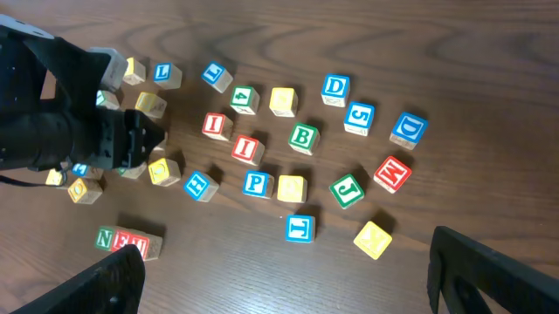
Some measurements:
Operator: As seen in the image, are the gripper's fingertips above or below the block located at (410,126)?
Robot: below
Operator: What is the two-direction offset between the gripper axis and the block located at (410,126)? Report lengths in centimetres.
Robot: 15.1 right / 3.2 down
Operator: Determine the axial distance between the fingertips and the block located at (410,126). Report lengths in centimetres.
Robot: 23.5
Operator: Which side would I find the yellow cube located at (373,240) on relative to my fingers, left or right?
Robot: right
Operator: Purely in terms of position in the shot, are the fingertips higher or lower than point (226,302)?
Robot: higher
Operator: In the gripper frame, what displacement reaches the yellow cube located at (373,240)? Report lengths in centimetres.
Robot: 10.3 right / 13.9 down / 16.9 forward
